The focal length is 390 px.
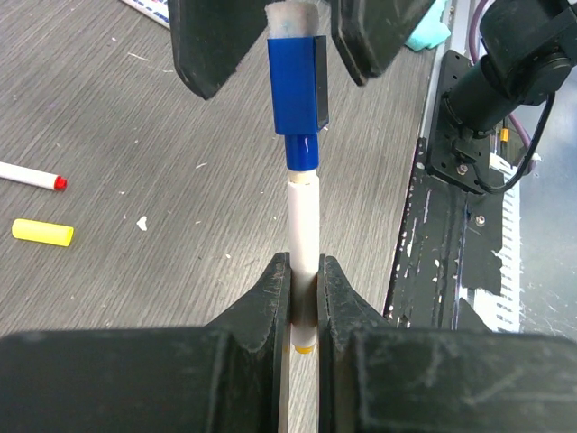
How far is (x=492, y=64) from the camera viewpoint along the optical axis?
0.357m

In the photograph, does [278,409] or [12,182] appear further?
[12,182]

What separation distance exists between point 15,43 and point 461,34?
500mm

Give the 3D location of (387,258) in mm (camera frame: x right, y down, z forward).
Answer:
(83, 35, 324)

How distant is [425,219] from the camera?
0.355 meters

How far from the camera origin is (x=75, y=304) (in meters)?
0.239

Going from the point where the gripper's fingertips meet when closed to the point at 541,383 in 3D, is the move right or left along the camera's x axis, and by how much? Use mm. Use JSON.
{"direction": "right", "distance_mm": 16}

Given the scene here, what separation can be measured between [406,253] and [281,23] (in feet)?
0.903

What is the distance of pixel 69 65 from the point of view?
12.13 inches

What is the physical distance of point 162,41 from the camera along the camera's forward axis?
347 millimetres

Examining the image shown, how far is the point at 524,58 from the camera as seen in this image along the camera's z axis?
0.313 metres

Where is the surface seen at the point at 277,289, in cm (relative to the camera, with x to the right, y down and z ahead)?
(-0.3, 1.9, 10.4)

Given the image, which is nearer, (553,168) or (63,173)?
(63,173)

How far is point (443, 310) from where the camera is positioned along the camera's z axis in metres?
0.319

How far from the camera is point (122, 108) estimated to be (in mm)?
306

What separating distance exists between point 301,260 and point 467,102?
352 millimetres

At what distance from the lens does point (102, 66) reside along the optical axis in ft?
1.039

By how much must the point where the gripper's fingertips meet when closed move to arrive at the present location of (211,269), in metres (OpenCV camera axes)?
(-0.058, 0.018, 0.125)

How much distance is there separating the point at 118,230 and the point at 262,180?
4.47 inches

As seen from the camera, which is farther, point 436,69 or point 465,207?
point 436,69

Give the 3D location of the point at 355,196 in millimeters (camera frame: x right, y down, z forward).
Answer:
(59, -18, 341)

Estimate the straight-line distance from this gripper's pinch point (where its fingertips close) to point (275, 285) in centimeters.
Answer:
4.3

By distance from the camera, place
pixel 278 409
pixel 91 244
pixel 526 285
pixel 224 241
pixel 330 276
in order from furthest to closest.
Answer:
pixel 526 285 > pixel 224 241 > pixel 91 244 > pixel 330 276 > pixel 278 409

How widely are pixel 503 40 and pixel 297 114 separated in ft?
1.054

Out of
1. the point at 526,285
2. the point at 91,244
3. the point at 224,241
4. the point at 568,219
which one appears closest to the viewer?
the point at 91,244

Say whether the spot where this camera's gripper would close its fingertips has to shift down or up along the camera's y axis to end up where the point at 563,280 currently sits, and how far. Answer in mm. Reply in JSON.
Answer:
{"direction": "down", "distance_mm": 46}

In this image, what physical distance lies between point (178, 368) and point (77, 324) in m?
0.239
